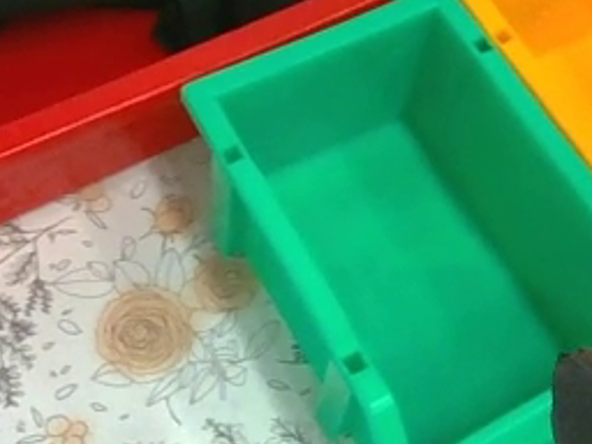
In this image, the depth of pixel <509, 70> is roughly 38.7 cm.
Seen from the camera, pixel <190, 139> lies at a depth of 45.3 cm.
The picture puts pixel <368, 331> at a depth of 41.4 cm.
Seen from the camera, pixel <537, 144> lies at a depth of 37.4 cm.
